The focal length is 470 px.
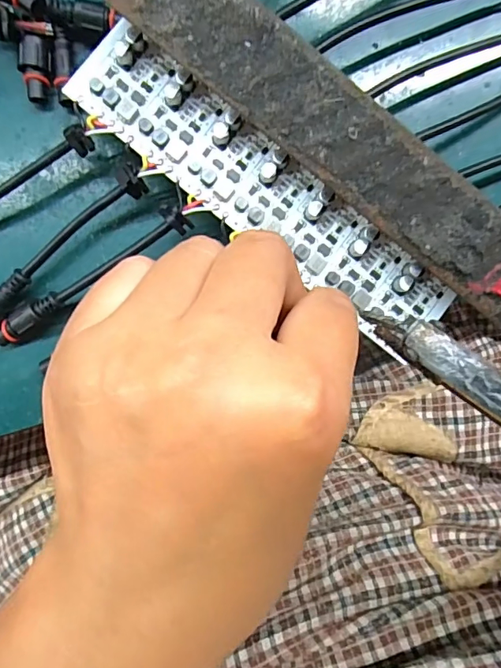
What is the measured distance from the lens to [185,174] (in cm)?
18.5

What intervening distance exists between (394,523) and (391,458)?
0.05m

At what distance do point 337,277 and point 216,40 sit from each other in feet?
0.32

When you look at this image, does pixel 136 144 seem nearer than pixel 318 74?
No

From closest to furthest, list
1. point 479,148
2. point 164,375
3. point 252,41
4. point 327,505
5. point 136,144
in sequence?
point 164,375 < point 252,41 < point 136,144 < point 479,148 < point 327,505

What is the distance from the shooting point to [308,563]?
0.22m

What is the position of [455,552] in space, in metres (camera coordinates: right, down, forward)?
(0.105, 0.112, 0.239)

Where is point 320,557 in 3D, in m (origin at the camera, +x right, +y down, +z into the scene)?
(0.033, 0.106, 0.221)

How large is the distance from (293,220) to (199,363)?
10.7 centimetres

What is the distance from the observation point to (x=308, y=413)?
98 mm

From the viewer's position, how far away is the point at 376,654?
0.20m

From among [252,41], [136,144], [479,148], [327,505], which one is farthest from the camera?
[327,505]

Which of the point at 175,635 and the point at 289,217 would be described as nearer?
the point at 175,635

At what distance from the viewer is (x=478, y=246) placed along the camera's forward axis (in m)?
0.17

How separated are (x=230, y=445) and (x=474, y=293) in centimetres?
12.6

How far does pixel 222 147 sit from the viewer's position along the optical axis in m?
0.19

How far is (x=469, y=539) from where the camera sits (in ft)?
0.83

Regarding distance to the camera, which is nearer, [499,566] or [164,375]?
[164,375]

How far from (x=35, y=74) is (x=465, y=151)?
191 mm

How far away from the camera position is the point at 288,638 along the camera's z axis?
0.21 metres

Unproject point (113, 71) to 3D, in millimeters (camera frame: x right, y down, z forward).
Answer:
(-54, -103, 182)

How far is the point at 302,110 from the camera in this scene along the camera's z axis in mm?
165
